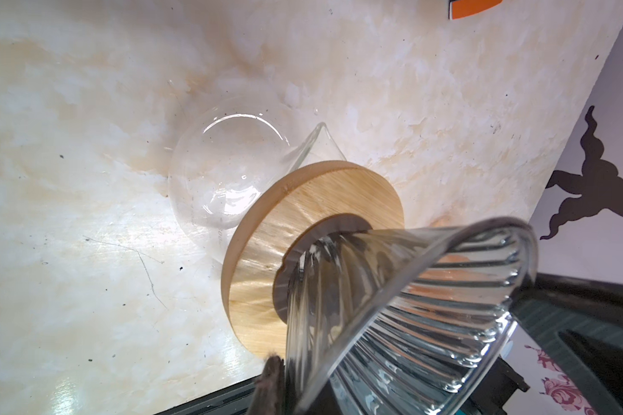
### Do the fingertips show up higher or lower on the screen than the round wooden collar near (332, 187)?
lower

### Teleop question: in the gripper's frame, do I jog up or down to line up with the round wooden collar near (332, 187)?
up

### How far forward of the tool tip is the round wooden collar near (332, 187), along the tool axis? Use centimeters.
5.1 centimeters

